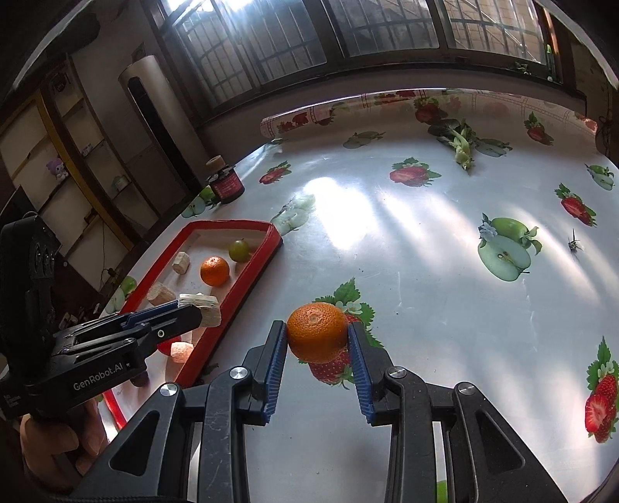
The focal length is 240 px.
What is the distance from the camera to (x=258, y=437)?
14.7 cm

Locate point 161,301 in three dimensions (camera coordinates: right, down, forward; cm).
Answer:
(-20.7, 4.7, 26.9)

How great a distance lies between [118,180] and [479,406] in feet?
7.384

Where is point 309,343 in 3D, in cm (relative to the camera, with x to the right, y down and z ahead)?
(-0.3, 3.8, 11.5)

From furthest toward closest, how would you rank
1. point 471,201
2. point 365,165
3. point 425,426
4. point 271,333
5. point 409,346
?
point 365,165 → point 471,201 → point 409,346 → point 271,333 → point 425,426

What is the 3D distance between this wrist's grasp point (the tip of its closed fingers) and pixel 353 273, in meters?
0.106

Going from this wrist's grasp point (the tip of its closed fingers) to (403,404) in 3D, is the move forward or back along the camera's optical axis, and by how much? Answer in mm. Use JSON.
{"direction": "back", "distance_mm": 68}

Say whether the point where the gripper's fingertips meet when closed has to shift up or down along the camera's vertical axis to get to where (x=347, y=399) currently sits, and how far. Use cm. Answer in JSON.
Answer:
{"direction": "down", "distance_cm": 5.9}

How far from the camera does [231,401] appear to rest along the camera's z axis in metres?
0.064

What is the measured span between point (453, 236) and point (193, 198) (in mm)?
2092

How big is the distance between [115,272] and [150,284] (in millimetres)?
1769

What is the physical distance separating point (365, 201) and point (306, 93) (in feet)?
4.274

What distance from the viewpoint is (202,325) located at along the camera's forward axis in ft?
0.568

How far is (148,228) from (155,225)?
35.1 centimetres

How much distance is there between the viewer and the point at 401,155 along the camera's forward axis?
35.0cm

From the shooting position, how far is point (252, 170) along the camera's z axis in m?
0.518

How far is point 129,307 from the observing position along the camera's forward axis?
0.283 m

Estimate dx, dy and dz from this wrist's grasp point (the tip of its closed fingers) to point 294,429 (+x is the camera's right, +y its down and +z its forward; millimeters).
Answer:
(-17, 84, 17)

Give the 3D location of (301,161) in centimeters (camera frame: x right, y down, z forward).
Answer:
(-3.0, -21.4, 45.3)

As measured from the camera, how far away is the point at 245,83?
142.7 centimetres

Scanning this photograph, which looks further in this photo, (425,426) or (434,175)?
(434,175)

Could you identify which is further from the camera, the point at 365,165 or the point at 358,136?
the point at 358,136

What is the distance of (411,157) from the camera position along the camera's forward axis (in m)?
0.339

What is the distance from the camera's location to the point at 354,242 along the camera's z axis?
0.252 m

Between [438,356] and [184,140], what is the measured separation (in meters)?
2.101

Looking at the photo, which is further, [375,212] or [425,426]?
[375,212]

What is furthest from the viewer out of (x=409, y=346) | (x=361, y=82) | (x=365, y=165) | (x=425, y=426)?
(x=361, y=82)
